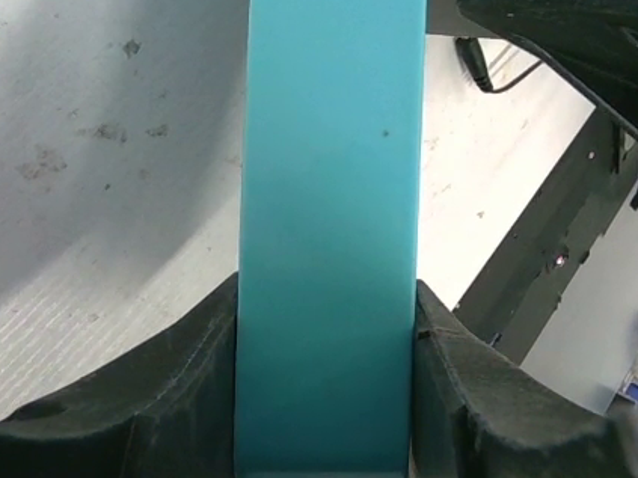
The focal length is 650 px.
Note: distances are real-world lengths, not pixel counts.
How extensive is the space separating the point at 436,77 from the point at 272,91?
153mm

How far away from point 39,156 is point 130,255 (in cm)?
3.8

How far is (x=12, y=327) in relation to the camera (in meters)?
0.157

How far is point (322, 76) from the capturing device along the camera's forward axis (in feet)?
0.364

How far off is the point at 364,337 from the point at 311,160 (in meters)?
0.032

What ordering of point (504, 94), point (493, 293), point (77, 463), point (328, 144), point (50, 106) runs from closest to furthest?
point (77, 463) < point (328, 144) < point (50, 106) < point (504, 94) < point (493, 293)

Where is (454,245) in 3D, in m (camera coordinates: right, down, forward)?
(0.066, 0.003, 0.314)

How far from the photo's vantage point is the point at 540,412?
0.240 feet

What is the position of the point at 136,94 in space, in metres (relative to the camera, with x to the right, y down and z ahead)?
(-0.043, -0.035, 0.158)

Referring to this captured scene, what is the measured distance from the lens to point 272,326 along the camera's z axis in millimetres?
113

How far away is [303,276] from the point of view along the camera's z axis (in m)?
0.113

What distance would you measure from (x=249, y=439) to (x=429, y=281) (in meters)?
0.204

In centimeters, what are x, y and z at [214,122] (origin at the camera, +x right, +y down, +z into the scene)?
(-2.8, -3.2, 17.8)

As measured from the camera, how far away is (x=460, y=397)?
80 mm

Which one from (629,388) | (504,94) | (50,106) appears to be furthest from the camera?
(629,388)

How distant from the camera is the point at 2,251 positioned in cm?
14.8

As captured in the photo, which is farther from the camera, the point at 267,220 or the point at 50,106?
the point at 50,106

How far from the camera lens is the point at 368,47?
0.110 meters

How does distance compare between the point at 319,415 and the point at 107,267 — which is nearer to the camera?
the point at 319,415

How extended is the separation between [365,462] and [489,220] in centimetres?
23.8

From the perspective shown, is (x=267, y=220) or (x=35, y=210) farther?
(x=35, y=210)

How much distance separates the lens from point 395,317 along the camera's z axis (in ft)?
0.369

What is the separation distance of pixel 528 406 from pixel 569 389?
571 mm
